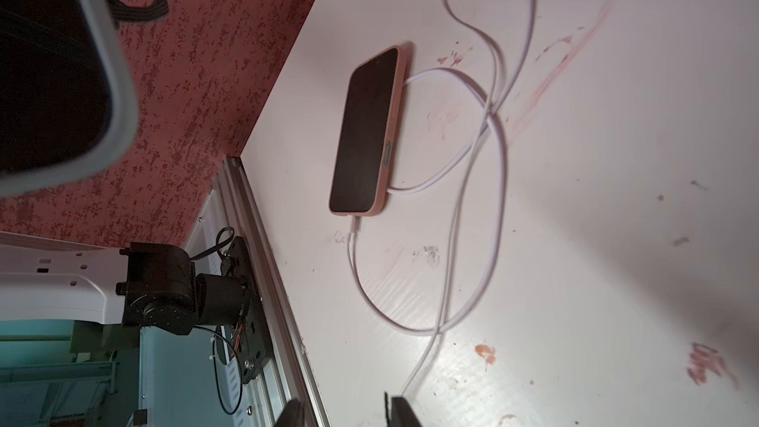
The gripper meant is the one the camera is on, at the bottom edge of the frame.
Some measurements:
**Question:** Report the horizontal and vertical correction that brings the gripper in line with the phone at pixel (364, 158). Give it in centimetres.
**Answer:** Right: 1.9 cm / up: 2.0 cm.

**Question:** Tell me how much farther the gripper must advance to line up with the phone. Give it in centimetres.
**Answer:** Approximately 23.1 cm.

